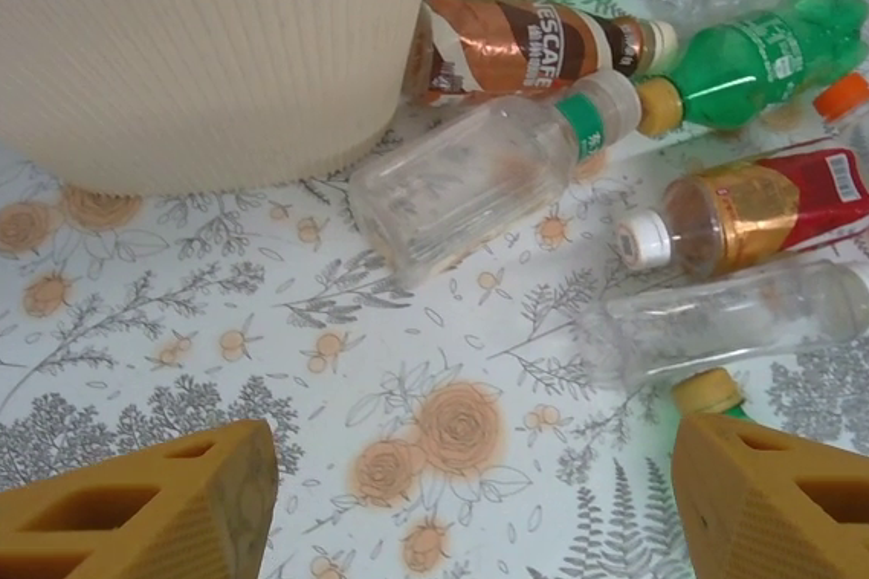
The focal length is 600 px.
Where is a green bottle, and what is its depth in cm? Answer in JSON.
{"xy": [741, 66], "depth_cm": 33.4}
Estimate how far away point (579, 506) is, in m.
0.30
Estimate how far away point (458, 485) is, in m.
0.29
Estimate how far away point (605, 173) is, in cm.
36.1
